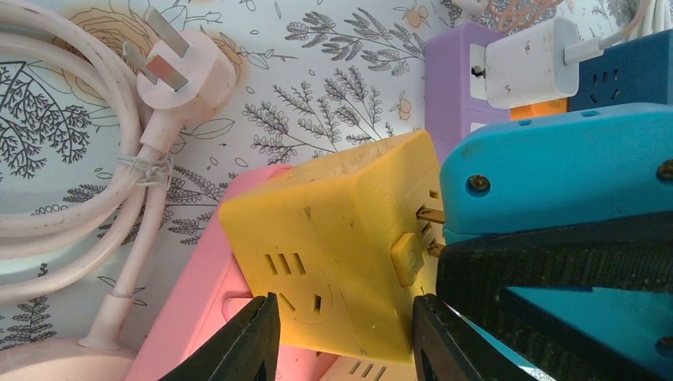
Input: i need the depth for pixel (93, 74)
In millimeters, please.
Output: 137 millimeters
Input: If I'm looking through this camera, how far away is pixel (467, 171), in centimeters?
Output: 8.3 centimeters
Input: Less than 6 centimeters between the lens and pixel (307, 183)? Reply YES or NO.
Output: NO
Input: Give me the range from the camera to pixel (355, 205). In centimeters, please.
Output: 8.7 centimeters
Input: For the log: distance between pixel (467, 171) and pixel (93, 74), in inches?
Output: 5.8 inches
